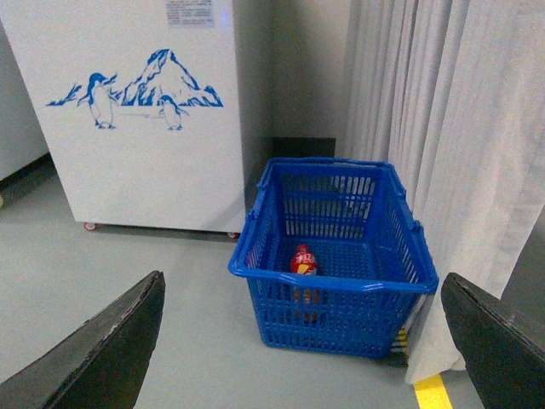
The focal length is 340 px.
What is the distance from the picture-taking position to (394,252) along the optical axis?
70.1 cm

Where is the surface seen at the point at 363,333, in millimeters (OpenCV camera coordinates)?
(164, 227, 613)

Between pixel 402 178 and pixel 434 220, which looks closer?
pixel 434 220

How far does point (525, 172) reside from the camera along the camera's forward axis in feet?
1.295

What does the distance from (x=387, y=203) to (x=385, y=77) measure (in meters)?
0.322

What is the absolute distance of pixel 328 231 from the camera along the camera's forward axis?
0.937 m

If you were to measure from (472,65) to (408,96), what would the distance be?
0.261 metres

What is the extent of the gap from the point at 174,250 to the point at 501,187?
737 millimetres

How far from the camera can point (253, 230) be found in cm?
64.6

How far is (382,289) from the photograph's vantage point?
0.511 metres

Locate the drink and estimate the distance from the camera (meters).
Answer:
[304, 260], 0.812 meters

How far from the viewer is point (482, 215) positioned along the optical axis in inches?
17.37

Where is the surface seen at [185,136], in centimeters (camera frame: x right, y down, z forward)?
(-19.5, -16.0, 75.5)

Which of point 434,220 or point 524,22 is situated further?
point 434,220

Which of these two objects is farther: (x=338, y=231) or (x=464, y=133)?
(x=338, y=231)

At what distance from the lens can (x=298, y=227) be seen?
0.937 meters

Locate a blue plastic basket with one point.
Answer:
(336, 285)

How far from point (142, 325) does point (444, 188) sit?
534mm

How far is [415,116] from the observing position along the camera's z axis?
0.656 meters
